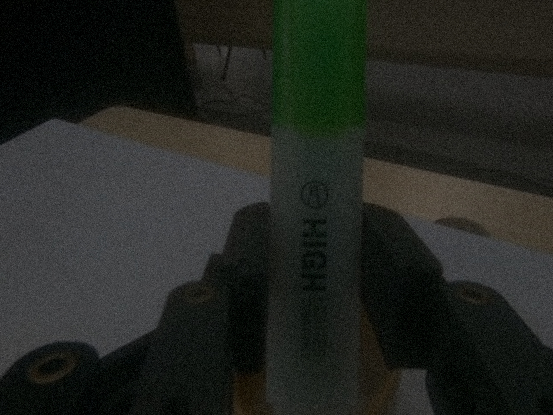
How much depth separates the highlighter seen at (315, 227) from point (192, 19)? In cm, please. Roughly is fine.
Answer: 171 centimeters
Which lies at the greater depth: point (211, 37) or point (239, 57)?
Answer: Point (239, 57)
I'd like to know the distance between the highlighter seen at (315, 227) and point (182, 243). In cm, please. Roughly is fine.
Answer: 25 centimeters
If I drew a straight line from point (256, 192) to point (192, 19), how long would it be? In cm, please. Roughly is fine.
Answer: 173 centimeters
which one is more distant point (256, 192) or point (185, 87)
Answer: Point (185, 87)
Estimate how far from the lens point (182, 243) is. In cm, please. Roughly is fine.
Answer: 32 centimeters
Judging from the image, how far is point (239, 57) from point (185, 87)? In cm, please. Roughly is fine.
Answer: 136 centimeters
